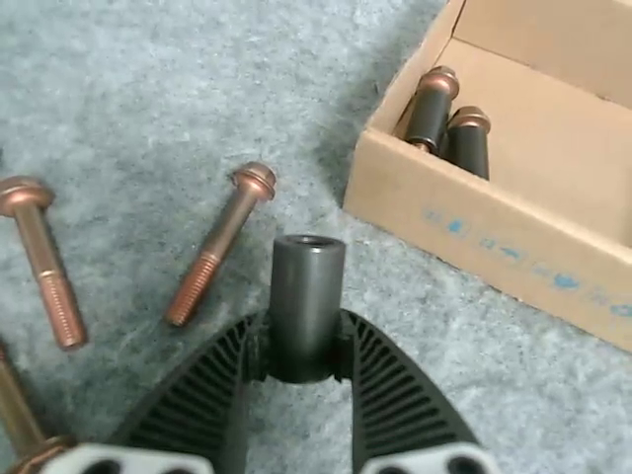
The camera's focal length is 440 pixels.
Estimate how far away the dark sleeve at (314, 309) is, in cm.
12.1
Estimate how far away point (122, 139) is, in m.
0.206
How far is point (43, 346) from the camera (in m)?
0.159
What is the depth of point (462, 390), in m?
0.166
